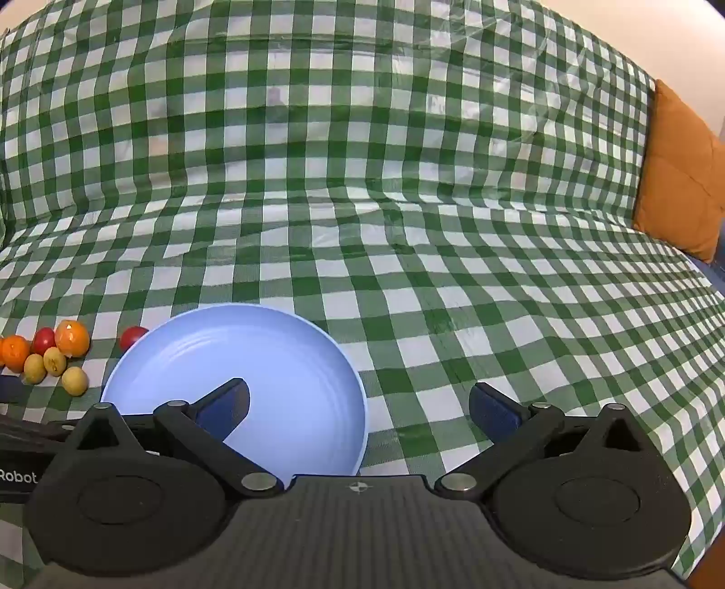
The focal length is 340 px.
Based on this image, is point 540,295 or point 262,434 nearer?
point 262,434

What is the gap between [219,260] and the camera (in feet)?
1.15

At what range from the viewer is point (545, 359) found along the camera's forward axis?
293 mm

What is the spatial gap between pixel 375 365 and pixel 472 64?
0.49 metres

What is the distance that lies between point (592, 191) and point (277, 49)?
2.210 ft

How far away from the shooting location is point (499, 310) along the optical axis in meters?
0.34

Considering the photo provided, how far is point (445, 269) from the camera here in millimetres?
385

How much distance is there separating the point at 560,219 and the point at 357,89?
410 millimetres

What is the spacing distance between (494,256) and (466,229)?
6.3cm

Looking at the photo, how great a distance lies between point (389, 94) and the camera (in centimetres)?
43.5

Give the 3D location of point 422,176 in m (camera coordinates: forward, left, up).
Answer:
(0.517, -0.102, 0.204)

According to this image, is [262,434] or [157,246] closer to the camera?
[262,434]

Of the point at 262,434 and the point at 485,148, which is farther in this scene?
the point at 485,148

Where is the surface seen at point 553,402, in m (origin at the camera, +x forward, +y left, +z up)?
(0.257, -0.173, -0.088)

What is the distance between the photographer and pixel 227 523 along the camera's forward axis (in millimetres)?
44

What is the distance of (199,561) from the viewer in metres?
0.03

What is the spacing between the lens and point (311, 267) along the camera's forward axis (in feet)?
1.18
